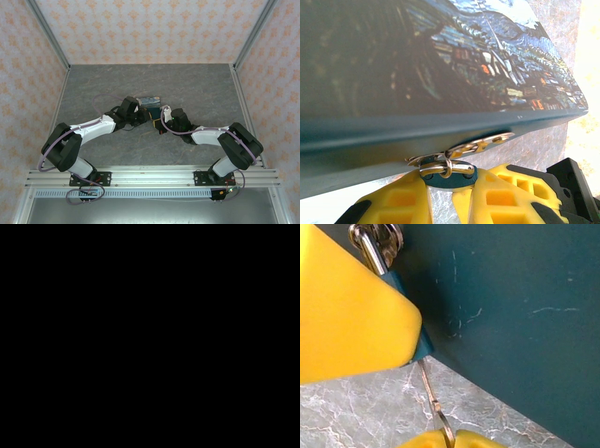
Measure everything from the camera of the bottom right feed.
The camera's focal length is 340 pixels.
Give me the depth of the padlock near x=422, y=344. It's 9.0 centimeters away.
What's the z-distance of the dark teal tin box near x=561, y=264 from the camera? Close to 5.6 centimeters.
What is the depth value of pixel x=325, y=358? I'd estimate 6.8 centimeters.
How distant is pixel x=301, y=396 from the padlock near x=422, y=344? About 19.2 centimeters apart.
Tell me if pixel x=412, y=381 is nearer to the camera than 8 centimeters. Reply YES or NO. NO.
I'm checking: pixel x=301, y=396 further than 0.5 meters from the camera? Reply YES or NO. NO.
